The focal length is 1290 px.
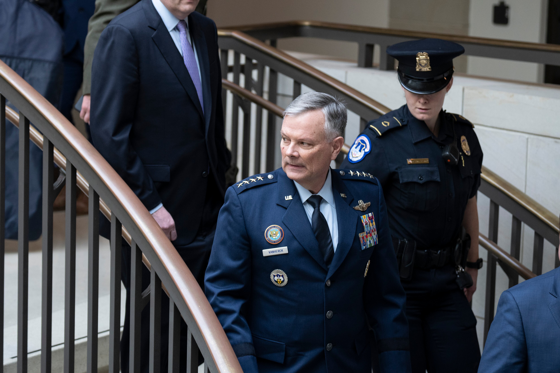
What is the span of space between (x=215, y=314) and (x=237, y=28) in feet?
17.2

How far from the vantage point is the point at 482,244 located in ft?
19.4

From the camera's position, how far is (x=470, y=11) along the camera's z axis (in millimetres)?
14414

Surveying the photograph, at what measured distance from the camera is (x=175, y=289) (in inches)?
128

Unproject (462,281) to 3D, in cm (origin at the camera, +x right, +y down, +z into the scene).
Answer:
(65, 34, 462)

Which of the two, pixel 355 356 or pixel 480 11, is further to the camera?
pixel 480 11

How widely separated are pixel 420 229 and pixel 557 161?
7.10ft

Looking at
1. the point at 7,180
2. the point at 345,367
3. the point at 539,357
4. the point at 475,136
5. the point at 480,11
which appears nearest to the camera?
the point at 539,357

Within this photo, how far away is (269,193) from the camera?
3537 mm

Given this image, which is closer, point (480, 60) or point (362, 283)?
point (362, 283)

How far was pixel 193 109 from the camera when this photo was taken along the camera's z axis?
14.7 feet

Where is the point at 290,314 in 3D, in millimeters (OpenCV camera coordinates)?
(26, 336, 3395)

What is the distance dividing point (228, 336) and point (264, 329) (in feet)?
0.58

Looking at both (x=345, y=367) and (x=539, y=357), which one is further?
(x=345, y=367)

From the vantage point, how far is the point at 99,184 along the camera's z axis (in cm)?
352

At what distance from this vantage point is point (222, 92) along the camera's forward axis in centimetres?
769

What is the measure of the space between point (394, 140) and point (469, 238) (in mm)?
582

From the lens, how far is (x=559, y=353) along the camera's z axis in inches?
105

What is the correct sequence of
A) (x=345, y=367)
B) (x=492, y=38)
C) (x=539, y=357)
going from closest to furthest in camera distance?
1. (x=539, y=357)
2. (x=345, y=367)
3. (x=492, y=38)

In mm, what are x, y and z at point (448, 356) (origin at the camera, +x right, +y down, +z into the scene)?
(582, 587, 4461)

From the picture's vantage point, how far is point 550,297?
272 centimetres

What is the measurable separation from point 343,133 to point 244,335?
2.33ft

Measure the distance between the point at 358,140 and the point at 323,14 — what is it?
1034 cm
